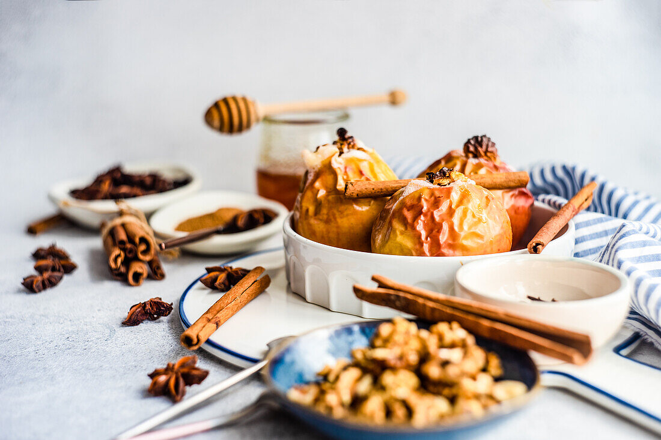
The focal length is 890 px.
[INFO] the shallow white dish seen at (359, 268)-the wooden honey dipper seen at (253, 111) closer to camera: shallow white dish
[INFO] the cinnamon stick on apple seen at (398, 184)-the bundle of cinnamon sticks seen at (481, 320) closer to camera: bundle of cinnamon sticks
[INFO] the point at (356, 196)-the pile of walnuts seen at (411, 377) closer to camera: pile of walnuts seen at (411, 377)
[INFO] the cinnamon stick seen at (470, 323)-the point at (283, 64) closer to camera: cinnamon stick seen at (470, 323)
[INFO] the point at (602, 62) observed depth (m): 0.785
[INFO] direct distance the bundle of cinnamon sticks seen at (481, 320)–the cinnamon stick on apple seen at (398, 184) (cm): 11.8
